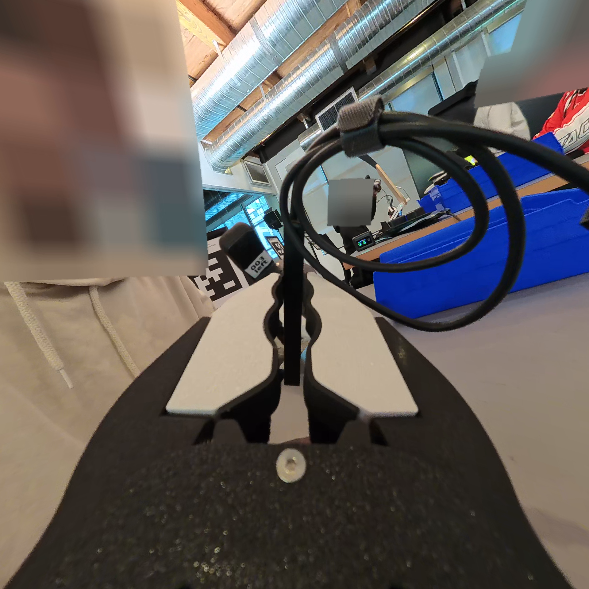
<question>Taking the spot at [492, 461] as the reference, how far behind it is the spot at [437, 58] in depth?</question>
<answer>3.499 m farther.</answer>
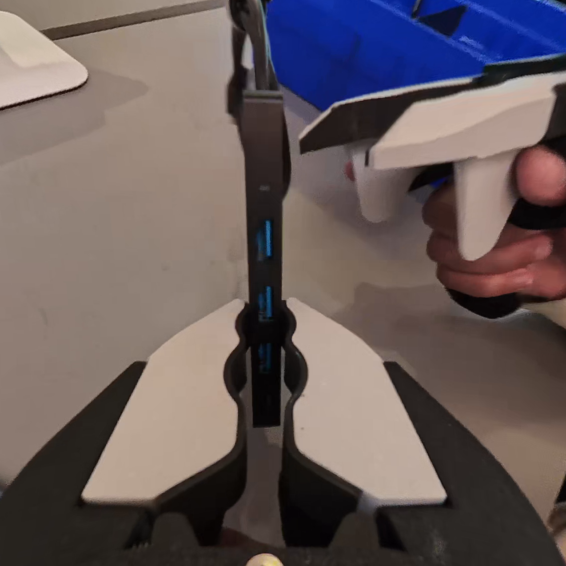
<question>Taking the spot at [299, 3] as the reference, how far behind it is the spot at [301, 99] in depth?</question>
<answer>0.057 m farther.</answer>
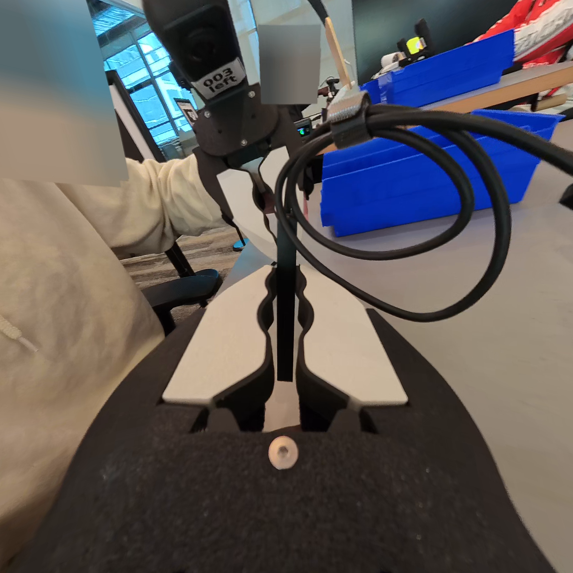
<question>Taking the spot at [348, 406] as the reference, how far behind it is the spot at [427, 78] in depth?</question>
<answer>0.589 m farther.</answer>
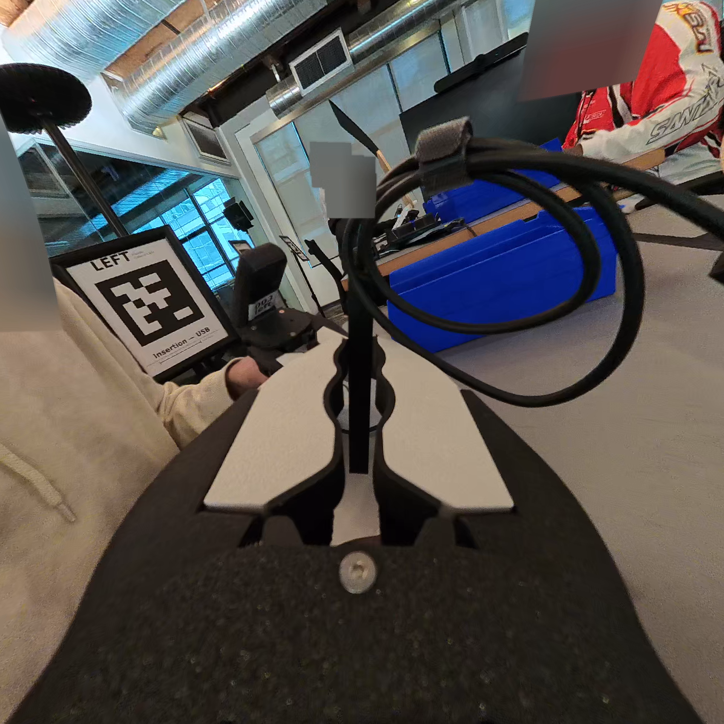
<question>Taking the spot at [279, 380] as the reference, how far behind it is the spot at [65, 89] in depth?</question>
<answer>1.120 m farther.</answer>
